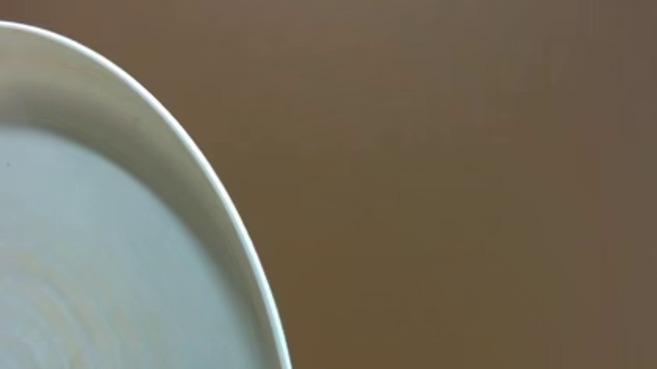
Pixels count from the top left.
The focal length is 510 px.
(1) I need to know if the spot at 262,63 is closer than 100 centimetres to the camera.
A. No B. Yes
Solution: B
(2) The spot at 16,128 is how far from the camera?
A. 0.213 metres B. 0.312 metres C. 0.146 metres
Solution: C
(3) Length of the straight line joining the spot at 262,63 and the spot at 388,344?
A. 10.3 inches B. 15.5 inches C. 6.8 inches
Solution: A
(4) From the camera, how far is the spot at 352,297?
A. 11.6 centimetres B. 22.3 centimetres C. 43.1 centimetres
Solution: C
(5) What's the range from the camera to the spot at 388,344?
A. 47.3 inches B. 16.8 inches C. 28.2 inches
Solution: B
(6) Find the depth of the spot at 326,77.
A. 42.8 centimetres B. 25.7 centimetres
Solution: A
